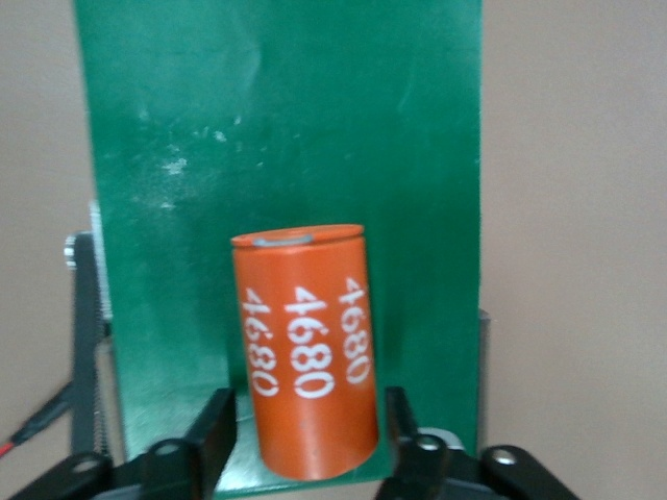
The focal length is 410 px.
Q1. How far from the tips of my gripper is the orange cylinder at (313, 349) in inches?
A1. Approximately 2.0 in

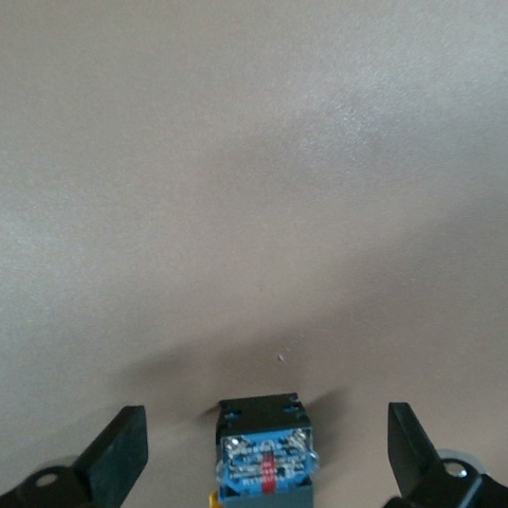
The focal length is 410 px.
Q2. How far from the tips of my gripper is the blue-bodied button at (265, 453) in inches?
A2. Approximately 0.7 in

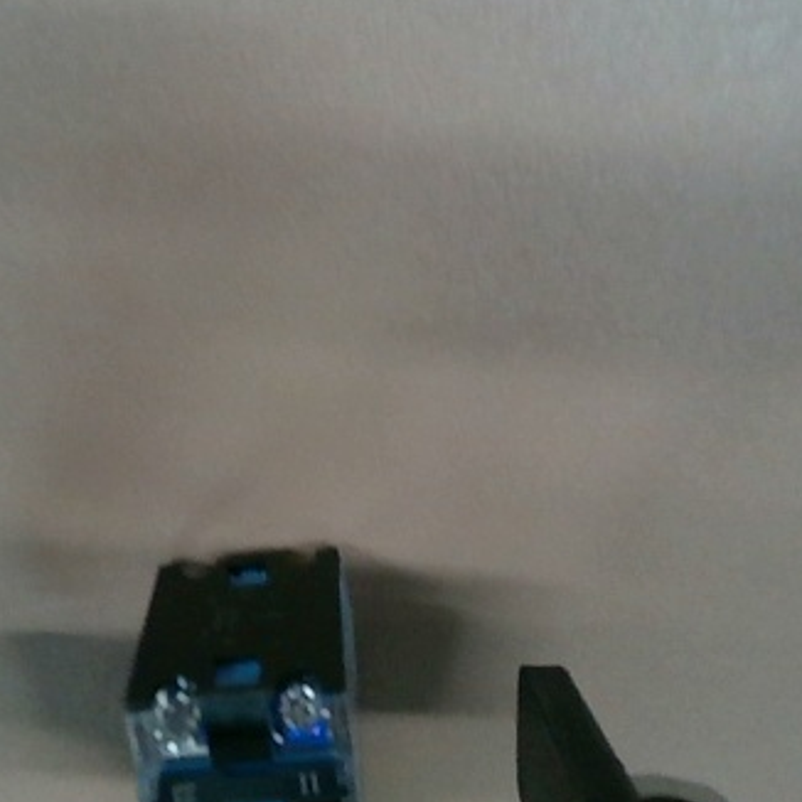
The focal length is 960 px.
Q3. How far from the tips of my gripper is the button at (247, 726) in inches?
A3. Approximately 1.7 in

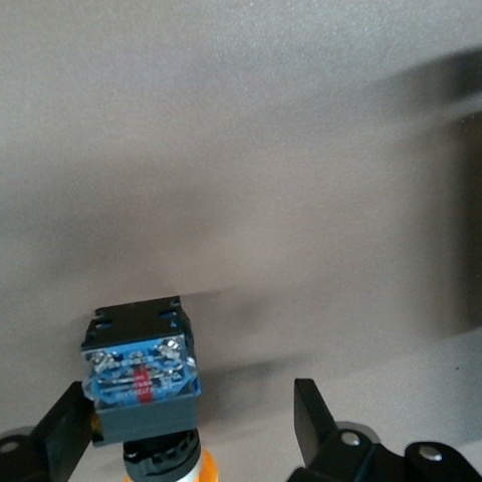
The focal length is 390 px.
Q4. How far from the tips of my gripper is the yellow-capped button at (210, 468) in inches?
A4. Approximately 1.4 in

